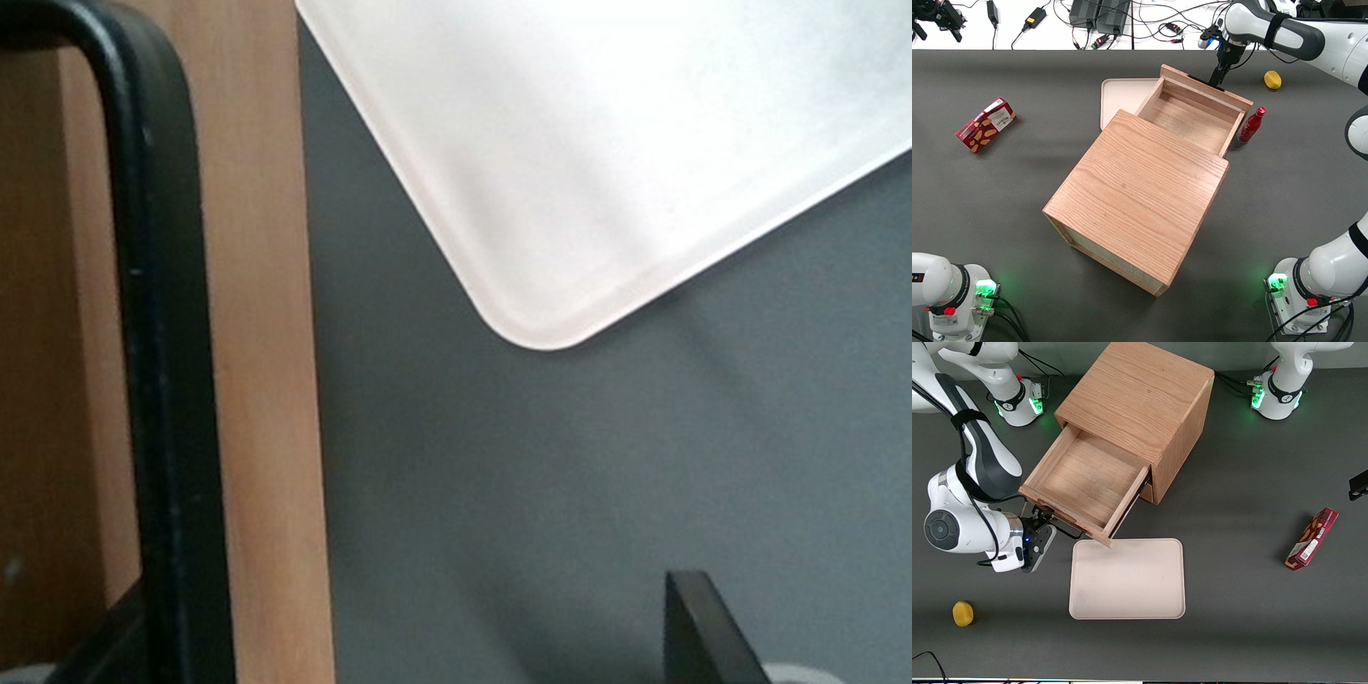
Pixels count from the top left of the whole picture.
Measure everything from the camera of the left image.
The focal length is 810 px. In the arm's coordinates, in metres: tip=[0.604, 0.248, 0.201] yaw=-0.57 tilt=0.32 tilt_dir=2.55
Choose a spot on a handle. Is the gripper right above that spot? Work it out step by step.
Handle: pixel (166, 328)
Where the gripper would land: (600, 370)
Error right in the image ≈ -0.018 m
Error up in the image ≈ 0.055 m
Image right, in the arm's axes = (cos(yaw), sin(yaw)) = (cos(-0.57), sin(-0.57)) = (0.842, -0.540)
Image up, in the arm's axes = (-sin(yaw), cos(yaw)) = (0.540, 0.842)
Move = error right × image right + error up × image up = -0.018 × (0.842, -0.540) + 0.055 × (0.540, 0.842) = (0.015, 0.056) m
Target = tip + move = (0.604, 0.248) + (0.015, 0.056) = (0.619, 0.304) m
Length of the move = √(0.015² + 0.056²) = 0.058 m
Lined up (within 0.02 m)? 0.058 ≥ 0.02, so no
